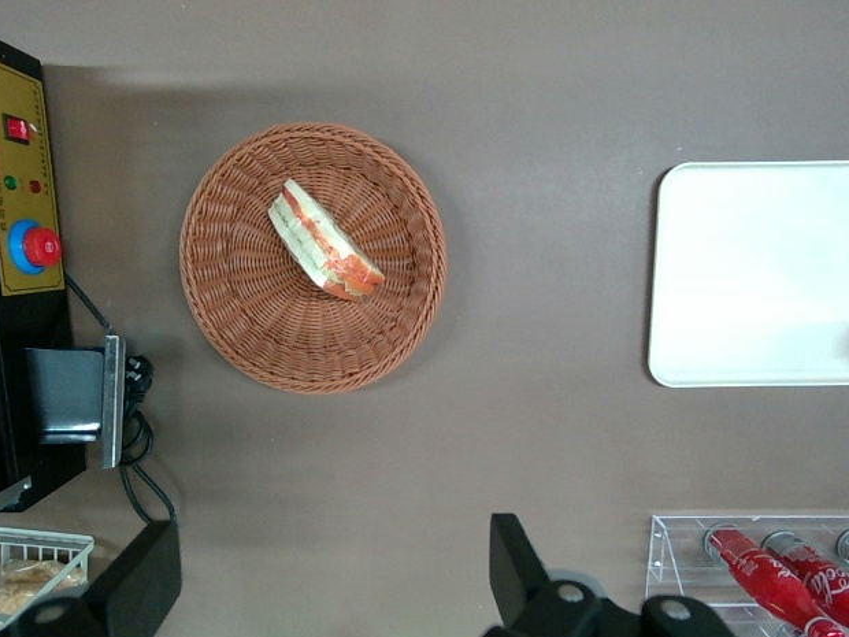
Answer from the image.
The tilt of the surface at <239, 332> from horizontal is 52°.
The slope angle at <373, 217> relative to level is 2°.
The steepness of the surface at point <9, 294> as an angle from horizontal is 87°.
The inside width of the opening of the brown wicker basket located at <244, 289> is 274mm.
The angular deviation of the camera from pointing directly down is 8°.
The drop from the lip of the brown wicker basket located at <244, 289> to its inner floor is 43mm.
